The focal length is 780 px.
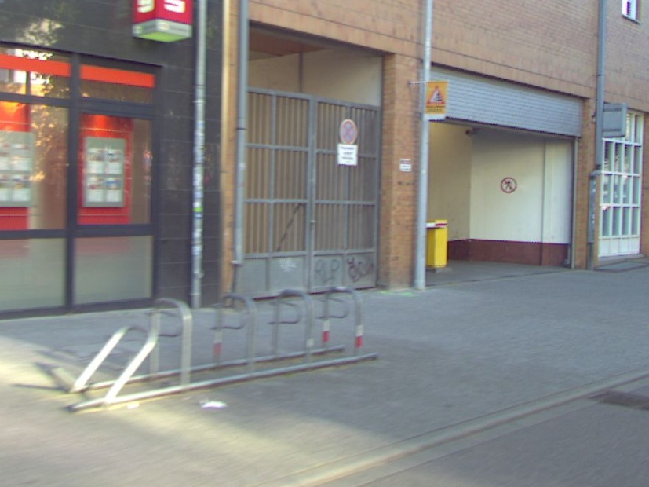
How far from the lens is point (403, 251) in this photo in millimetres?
13699

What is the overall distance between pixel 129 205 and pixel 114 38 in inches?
102

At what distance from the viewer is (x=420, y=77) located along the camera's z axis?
13.4 m

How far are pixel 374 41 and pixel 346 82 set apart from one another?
4.64 ft

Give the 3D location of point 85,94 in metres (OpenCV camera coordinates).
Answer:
(-3.23, -1.93, 10.16)

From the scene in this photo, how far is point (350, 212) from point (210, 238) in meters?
4.25

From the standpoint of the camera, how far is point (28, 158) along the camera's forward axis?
8696mm

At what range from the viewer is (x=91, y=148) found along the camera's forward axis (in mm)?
9387

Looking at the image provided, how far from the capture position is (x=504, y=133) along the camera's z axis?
19698 mm

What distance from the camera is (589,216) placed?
19169mm

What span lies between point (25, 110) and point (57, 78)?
0.63 m

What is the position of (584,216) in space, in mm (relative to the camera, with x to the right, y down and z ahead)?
(6019, -632, 19225)

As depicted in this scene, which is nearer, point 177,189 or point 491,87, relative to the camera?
point 177,189

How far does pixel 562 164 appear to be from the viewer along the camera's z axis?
769 inches

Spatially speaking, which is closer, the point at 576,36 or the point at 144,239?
the point at 144,239

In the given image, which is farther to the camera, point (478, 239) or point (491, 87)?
point (478, 239)

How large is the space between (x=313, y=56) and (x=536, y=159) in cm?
741

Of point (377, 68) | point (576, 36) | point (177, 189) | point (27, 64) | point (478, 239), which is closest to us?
point (27, 64)

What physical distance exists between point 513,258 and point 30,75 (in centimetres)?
1342

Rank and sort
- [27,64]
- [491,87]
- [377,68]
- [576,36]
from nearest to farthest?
1. [27,64]
2. [377,68]
3. [491,87]
4. [576,36]

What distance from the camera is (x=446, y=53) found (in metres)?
14.4

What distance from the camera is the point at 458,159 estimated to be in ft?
66.1

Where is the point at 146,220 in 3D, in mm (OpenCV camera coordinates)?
(-2277, -282, 9719)
